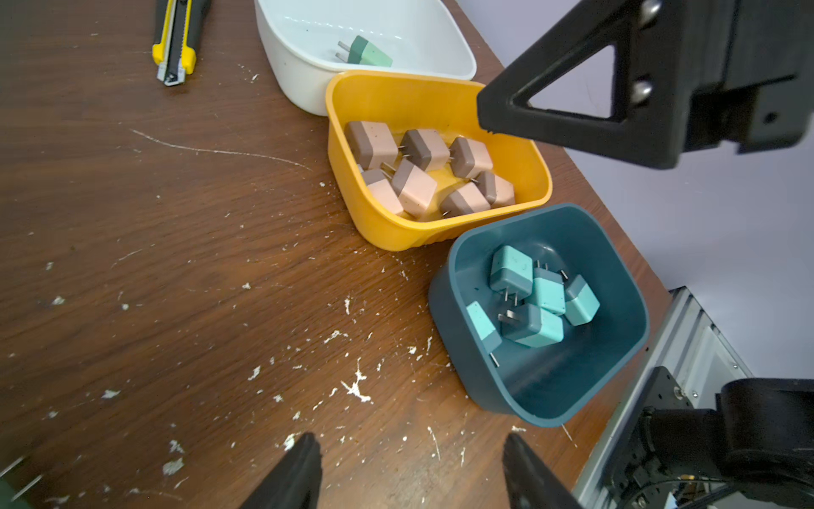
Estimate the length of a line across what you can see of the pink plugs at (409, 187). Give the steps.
Actual size ~ 4.6 cm
Edge pixels: (394, 175), (430, 203)
Size in pixels = sqrt((430 - 394)**2 + (203 - 175)**2) = 46 px
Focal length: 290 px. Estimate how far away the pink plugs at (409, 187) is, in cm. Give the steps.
Distance from the camera = focal length * actual size / size in pixels = 290 * 4.6 / 46 = 29.0 cm
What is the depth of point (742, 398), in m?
0.26
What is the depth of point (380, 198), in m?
0.26
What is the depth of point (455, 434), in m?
0.25
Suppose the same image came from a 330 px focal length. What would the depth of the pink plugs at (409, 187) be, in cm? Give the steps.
Distance from the camera = focal length * actual size / size in pixels = 330 * 4.6 / 46 = 33.0 cm
